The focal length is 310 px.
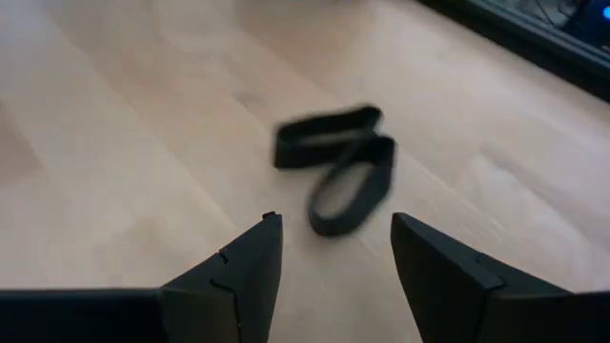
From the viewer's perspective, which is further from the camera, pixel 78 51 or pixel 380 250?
pixel 78 51

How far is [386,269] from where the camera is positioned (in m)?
0.127

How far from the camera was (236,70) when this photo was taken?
0.190 m

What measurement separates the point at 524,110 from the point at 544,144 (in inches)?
1.20

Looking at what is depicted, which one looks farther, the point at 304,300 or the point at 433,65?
the point at 433,65

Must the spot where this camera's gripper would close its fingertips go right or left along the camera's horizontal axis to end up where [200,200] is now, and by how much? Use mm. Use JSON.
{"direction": "left", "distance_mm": 57}

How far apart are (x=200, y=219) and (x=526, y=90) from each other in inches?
9.20

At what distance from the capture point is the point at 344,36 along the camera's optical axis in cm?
22.9

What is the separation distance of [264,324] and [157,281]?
55mm

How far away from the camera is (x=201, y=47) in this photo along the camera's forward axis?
200mm

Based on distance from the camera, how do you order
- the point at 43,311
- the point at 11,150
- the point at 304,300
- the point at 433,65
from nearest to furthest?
the point at 43,311, the point at 304,300, the point at 11,150, the point at 433,65

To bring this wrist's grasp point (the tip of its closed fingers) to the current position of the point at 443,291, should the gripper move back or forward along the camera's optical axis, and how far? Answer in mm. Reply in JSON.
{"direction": "back", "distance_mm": 37}

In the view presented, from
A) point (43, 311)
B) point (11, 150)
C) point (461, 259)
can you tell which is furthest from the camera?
point (11, 150)

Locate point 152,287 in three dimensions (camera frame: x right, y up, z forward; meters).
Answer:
(-0.057, -0.042, 0.111)

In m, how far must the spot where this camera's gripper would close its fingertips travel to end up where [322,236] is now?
0.025

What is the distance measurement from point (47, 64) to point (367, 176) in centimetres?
19.2

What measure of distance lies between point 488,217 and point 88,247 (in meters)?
0.176

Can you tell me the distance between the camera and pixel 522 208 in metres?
0.154

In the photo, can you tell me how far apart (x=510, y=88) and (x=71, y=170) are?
27.0cm

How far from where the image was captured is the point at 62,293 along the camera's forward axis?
34 mm

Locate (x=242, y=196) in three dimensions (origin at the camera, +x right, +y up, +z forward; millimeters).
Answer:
(-29, -11, 138)

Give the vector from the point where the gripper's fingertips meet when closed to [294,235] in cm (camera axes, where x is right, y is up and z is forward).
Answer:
(-1.6, -0.8, 2.1)

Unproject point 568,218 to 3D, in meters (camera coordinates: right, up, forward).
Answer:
(0.134, -0.024, 0.154)

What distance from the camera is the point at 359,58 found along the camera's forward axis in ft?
0.704

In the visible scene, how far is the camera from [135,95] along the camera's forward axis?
0.168m

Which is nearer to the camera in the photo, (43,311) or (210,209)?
(43,311)

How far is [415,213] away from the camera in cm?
14.5
